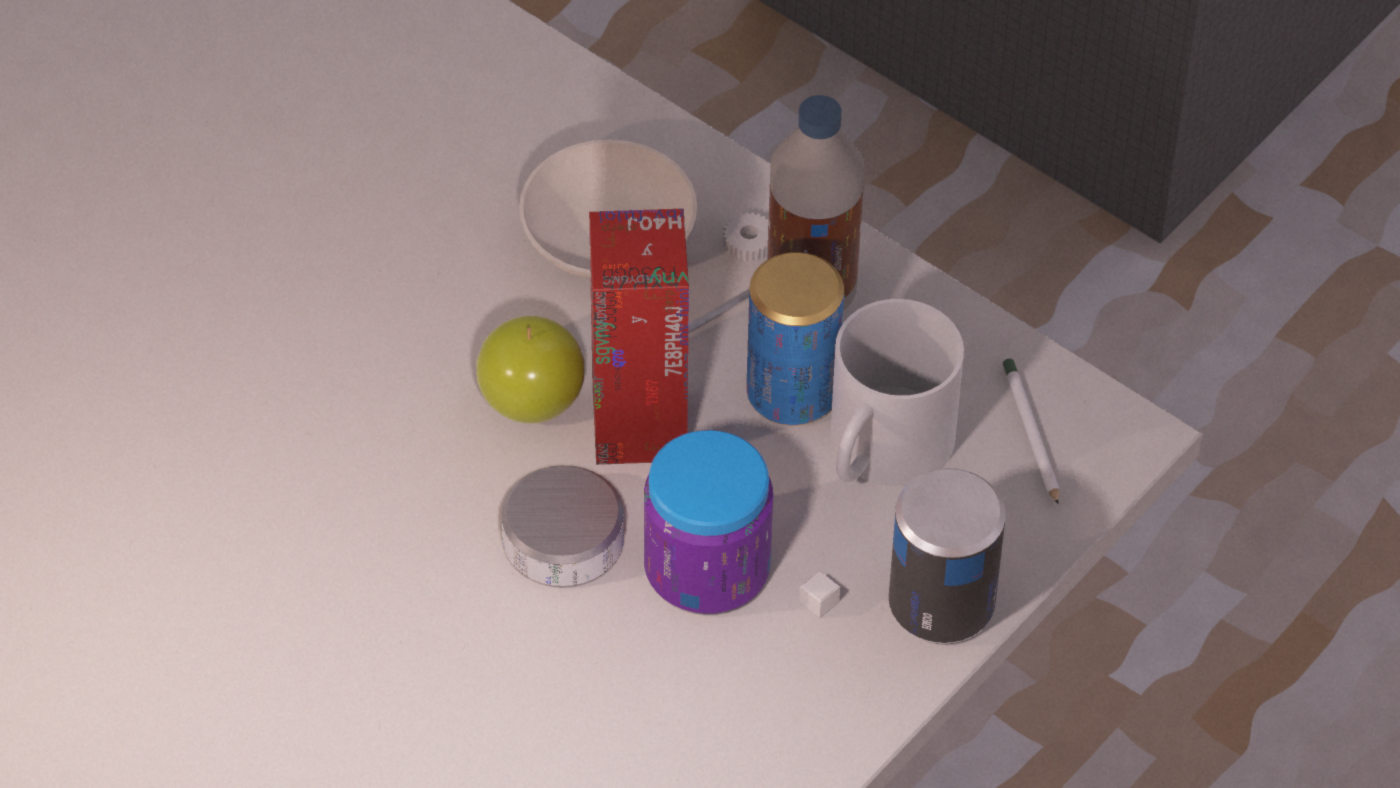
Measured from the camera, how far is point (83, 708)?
2723mm

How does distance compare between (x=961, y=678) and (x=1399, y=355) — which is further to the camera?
(x=1399, y=355)

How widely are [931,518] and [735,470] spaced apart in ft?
0.452

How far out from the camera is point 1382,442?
3.841 m

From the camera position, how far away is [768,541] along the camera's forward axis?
2751mm

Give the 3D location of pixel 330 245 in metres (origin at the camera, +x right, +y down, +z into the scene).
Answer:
(-0.274, -0.110, 2.976)

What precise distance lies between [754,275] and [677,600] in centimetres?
23.5

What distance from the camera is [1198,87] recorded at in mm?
3836

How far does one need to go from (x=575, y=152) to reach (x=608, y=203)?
0.045 metres

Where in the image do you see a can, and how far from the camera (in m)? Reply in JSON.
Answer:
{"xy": [793, 337], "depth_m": 2.793}

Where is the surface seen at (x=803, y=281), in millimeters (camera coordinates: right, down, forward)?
(72, -78, 2801)

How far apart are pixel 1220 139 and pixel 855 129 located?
37.4cm

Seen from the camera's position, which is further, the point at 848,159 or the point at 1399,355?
the point at 1399,355

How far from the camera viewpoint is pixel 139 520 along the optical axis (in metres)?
2.820

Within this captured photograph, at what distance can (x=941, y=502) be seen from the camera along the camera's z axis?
269.9cm

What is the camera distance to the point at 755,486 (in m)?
2.712

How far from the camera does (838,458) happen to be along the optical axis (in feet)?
9.123

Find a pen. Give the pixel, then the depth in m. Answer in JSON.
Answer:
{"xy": [1031, 429], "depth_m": 2.866}

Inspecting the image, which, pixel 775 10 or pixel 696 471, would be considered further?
pixel 775 10
